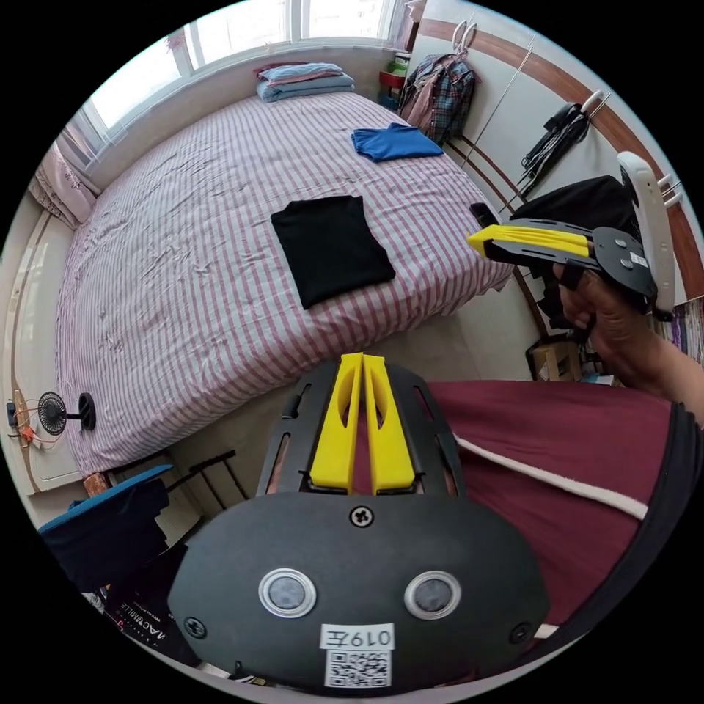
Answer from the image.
- How far off is pixel x=328, y=177 from whoever took this picture? Reply in plain English.
- It's roughly 55.8 centimeters from the lens.
- Depth reading at pixel x=430, y=265? Reply in plain English.
- About 53.8 centimeters from the camera.
- Estimate how far from the lens pixel x=254, y=310 is. Reply in plain English.
- 50.5 centimeters or so.
- Tell me if pixel x=356, y=339 is farther away than pixel x=198, y=433.
- No.
- the depth at pixel x=476, y=368? Reply in plain English.
- It's roughly 117.3 centimeters from the lens.
- What's the z-distance of pixel x=456, y=297 from the camera? Reply in plain English.
- It's about 62.8 centimeters away.
- How much distance lies between pixel x=356, y=339 and pixel x=198, y=433, point to point? Reply in plain English.
- About 117.8 centimeters, straight-line.
